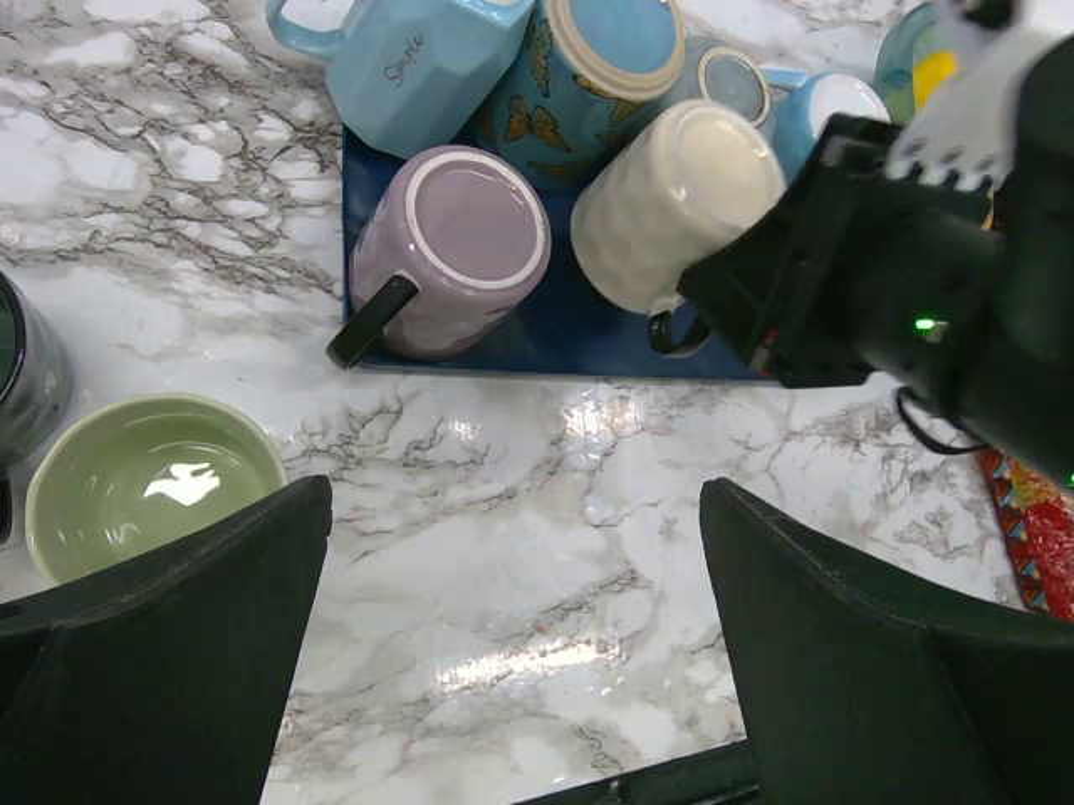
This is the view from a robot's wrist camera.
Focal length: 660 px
Which side of the lilac mug at (453, 250), right or left as the camera sees it, would you poke so that it slides farther from the cream mug at (698, 176)? Answer: Right.
Assuming the lens faces north, is the lilac mug at (453, 250) east or west of the cream mug at (698, 176)? Answer: West.
